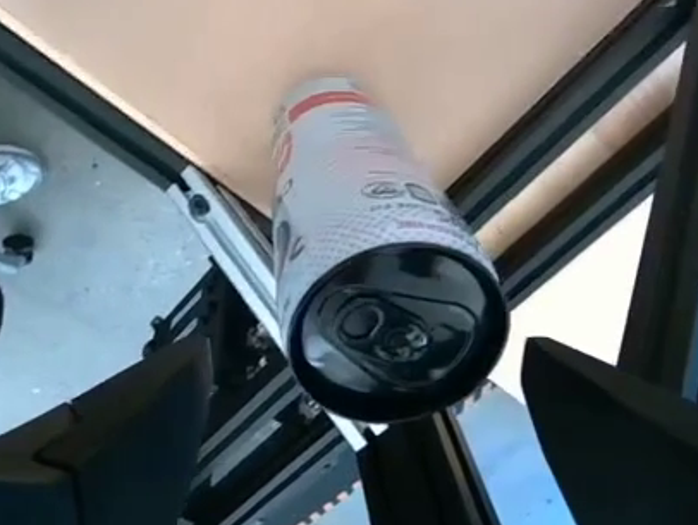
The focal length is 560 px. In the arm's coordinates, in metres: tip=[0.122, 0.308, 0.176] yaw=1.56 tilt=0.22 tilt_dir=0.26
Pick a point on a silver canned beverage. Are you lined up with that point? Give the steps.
Silver canned beverage: at (392, 314)
Going straight down, the gripper lands at: (356, 288)
Error right in the image ≈ 0.008 m
Error up in the image ≈ -0.007 m
Image right, in the arm's axes = (cos(yaw), sin(yaw)) = (cos(1.56), sin(1.56)) = (0.011, 1.000)
Image up, in the arm's axes = (-sin(yaw), cos(yaw)) = (-1.000, 0.011)
Move = error right × image right + error up × image up = 0.008 × (0.011, 1.000) + (-0.007) × (-1.000, 0.011) = (0.007, 0.008) m
New position = tip + move = (0.122, 0.308) + (0.007, 0.008) = (0.129, 0.316) m
Distance to move = √(0.007² + 0.008²) = 0.011 m
Lined up (within 0.02 m)? 0.011 < 0.02, so yes
